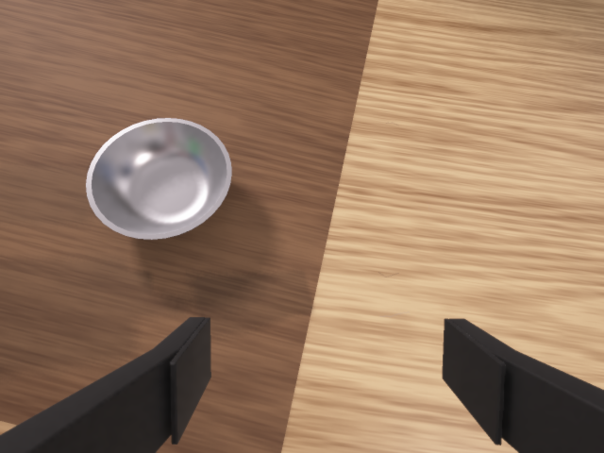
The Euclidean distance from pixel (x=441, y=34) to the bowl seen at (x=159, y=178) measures 27.7 cm.
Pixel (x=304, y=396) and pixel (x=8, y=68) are 32.2 cm apart.
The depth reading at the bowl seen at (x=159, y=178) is 23.0 cm.
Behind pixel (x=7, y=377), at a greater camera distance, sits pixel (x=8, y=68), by 8.1 cm.
